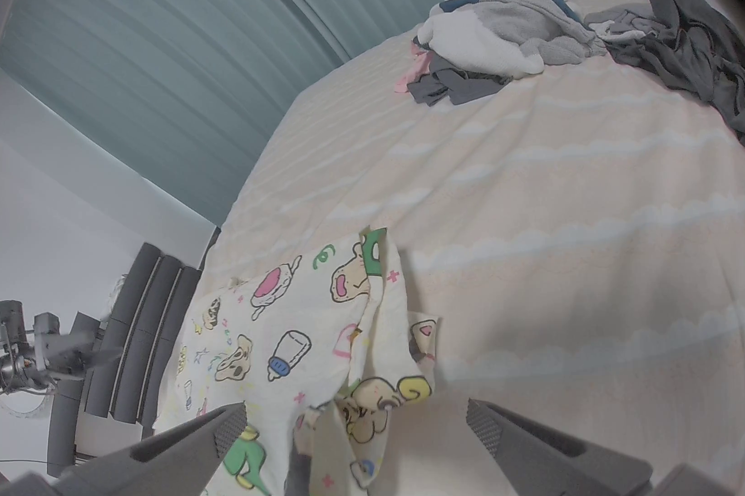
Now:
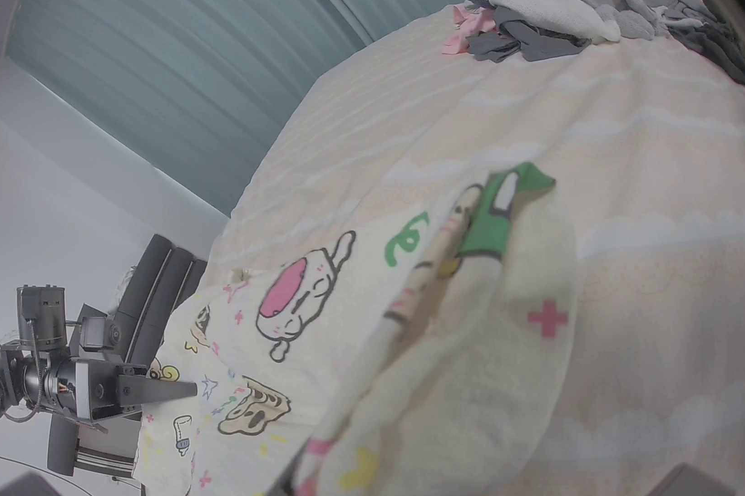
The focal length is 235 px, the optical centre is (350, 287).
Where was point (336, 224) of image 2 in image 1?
[300, 246]
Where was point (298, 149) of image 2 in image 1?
[277, 175]
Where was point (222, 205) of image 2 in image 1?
[211, 215]
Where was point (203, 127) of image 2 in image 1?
[191, 139]
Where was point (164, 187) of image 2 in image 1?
[153, 197]
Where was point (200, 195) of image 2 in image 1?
[188, 204]
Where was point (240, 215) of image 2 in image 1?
[230, 230]
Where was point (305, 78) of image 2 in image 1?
[288, 93]
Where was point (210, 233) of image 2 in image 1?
[200, 241]
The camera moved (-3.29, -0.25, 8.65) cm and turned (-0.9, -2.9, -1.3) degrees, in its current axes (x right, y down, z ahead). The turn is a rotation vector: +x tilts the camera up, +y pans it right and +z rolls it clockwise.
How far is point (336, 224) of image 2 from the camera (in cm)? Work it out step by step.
In image 1: (300, 246)
Lens distortion: small
Without the rotation = (300, 246) rotated by (0.9, 2.9, 1.3) degrees = (313, 242)
Shift in x = 313 - 336 = -23 px
Pixels from centre = 313 - 350 = -37 px
Depth = (focal length * move right - pixels from centre * move ahead) / shift = (235 * (-3.29) - (-37) * 8.65) / (-23) = (-773.15 - (-320.05)) / (-23) = -453.1 / (-23) = 19.7 cm
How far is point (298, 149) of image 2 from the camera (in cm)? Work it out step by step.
In image 1: (277, 175)
Lens distortion: too large to triangulate
Estimated depth ~ 38.6 cm
